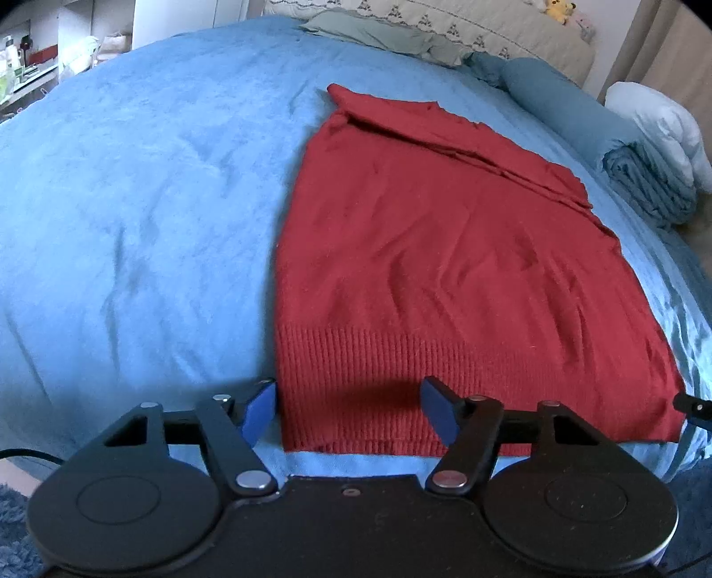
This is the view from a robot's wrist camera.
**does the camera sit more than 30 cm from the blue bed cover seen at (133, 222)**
No.

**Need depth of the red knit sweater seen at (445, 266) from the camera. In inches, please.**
About 8.5 in.

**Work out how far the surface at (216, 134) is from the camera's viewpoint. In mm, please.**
About 270 mm.

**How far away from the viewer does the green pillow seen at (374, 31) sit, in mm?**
About 1004 mm.

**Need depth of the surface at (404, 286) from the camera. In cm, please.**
About 19.5 cm.

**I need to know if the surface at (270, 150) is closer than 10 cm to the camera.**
No.

